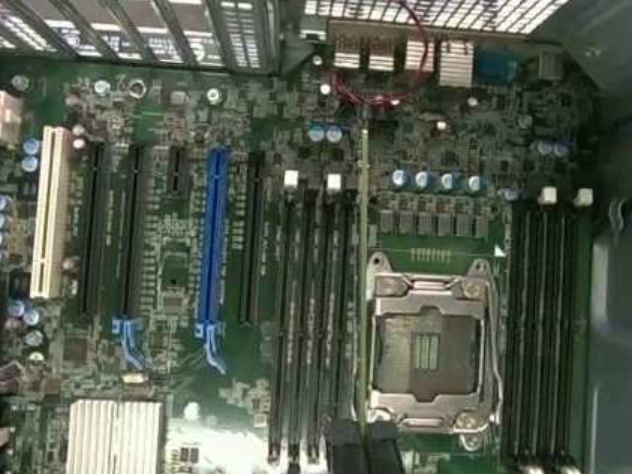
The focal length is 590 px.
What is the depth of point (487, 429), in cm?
31.7
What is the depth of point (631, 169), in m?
0.295
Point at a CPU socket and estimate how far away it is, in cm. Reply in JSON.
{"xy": [435, 380], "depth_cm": 31.4}
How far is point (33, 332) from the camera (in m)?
0.299
